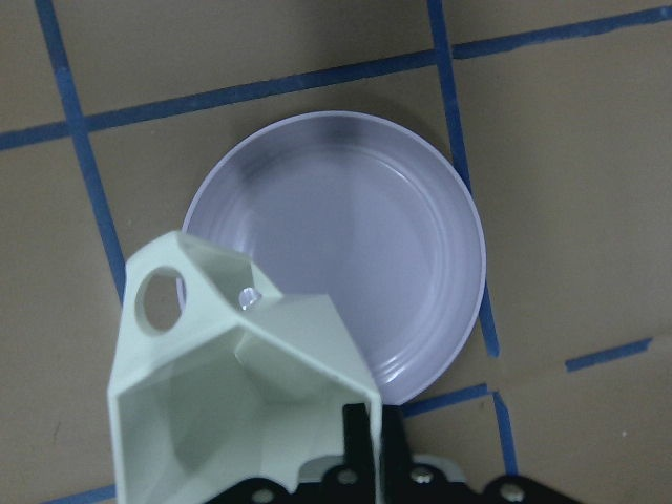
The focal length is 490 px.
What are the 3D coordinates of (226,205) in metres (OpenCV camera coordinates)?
(-0.072, -0.029, 0.305)

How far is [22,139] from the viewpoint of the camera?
295 millimetres

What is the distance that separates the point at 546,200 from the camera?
348 mm

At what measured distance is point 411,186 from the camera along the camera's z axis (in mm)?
326

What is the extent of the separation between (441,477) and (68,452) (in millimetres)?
311

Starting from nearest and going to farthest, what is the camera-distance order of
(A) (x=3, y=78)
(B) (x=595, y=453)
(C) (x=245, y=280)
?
(C) (x=245, y=280)
(A) (x=3, y=78)
(B) (x=595, y=453)

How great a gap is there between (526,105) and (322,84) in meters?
0.142

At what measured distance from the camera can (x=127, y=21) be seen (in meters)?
0.293

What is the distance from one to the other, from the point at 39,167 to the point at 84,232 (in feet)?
0.154

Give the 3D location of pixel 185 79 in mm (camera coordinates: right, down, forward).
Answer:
(-97, -107, 302)

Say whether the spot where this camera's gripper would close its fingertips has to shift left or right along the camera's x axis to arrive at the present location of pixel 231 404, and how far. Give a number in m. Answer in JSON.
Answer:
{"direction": "left", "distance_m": 0.056}

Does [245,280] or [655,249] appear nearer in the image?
[245,280]

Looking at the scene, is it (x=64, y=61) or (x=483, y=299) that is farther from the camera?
(x=483, y=299)

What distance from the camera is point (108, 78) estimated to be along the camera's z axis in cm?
29.6

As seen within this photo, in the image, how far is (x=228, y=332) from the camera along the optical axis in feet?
0.527

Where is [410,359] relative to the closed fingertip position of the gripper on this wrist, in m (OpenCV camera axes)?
(0.037, 0.018, 0.181)

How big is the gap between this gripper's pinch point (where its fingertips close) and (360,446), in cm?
3.3

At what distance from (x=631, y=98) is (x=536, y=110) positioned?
0.074m

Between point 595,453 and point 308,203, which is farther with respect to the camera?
point 595,453

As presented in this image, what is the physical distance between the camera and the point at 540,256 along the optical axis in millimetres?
354

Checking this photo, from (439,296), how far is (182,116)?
20.8cm

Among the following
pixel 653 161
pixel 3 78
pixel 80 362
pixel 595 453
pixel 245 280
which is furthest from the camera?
pixel 595 453

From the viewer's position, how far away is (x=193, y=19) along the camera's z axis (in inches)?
11.72

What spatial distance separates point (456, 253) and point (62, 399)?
28.1 centimetres

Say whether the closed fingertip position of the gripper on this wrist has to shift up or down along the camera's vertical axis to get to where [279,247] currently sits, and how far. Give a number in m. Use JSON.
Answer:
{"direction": "up", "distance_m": 0.061}

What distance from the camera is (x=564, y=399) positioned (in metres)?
0.374

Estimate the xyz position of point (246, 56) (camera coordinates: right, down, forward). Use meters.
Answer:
(-0.059, -0.123, 0.305)
